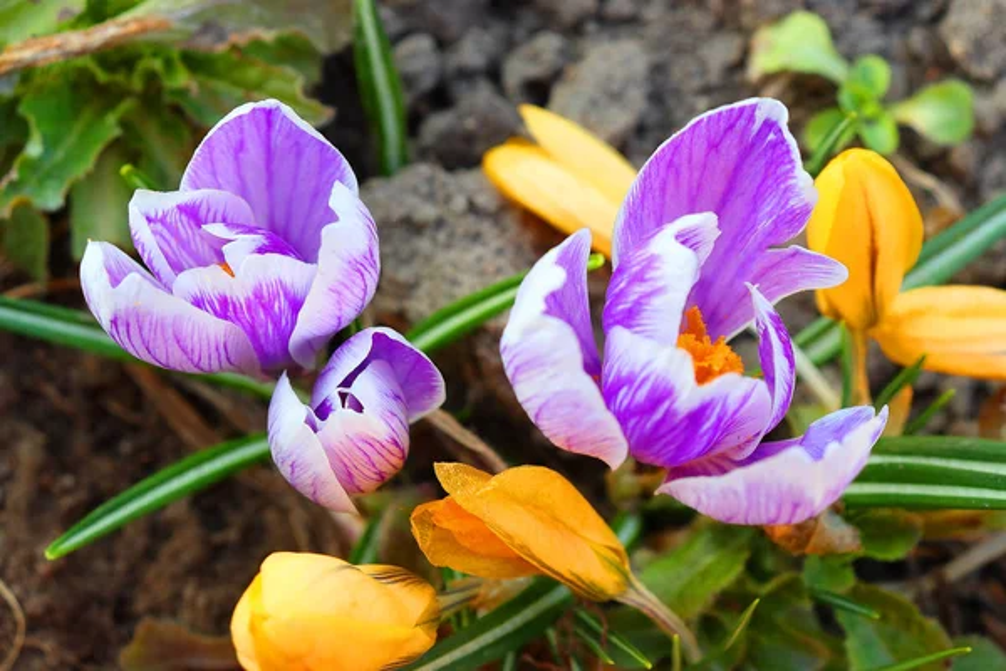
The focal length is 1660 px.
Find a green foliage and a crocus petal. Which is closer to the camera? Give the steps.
Green foliage: pixel (859, 89), depth: about 31.9 cm
Crocus petal: pixel (728, 188), depth: about 23.2 cm
Comparison: 23.2 < 31.9
Closer to the camera: crocus petal
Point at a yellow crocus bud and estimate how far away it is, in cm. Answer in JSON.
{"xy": [522, 530], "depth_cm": 22.0}
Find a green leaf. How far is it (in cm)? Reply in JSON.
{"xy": [161, 490], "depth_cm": 26.4}
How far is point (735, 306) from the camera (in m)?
0.240
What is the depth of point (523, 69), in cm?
34.0
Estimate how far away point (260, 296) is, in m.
0.223
